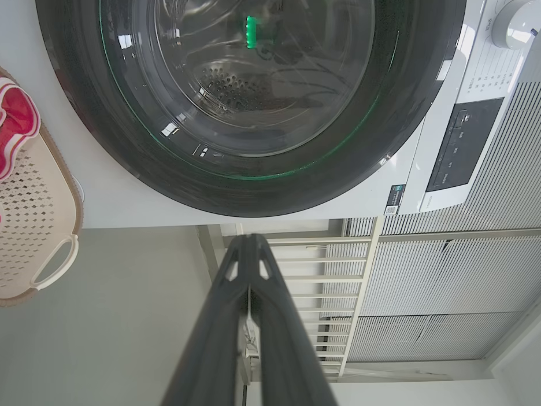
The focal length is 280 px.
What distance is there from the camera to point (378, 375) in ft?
8.254

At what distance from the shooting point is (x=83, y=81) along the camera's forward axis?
334 millimetres

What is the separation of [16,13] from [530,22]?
62.0 centimetres

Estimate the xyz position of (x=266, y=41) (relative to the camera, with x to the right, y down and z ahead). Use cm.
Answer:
(-0.5, -22.9, 39.2)

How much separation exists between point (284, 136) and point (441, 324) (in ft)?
8.261

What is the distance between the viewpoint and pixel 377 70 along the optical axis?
351 millimetres

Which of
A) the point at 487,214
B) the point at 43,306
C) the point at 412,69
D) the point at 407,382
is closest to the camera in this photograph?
the point at 412,69

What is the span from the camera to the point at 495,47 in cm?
35.6

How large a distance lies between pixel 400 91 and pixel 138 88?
33.8 centimetres

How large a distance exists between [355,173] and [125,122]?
33.1cm

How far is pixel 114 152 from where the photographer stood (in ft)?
1.284

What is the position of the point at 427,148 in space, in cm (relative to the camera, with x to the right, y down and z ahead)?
(24.1, -8.3, 45.0)

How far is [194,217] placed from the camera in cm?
52.6

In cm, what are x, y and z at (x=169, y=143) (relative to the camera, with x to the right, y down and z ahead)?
(-14.6, -8.5, 39.4)

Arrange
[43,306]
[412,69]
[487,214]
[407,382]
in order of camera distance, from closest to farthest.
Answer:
[412,69]
[43,306]
[487,214]
[407,382]

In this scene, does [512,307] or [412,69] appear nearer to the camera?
[412,69]

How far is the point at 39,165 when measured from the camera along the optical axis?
0.422 meters

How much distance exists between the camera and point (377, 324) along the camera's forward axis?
232.2 cm

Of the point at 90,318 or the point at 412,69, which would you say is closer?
the point at 412,69

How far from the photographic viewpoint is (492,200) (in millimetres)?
1651

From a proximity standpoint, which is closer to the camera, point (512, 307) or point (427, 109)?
point (427, 109)

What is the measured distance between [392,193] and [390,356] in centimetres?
263.2

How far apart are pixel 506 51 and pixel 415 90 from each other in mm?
137
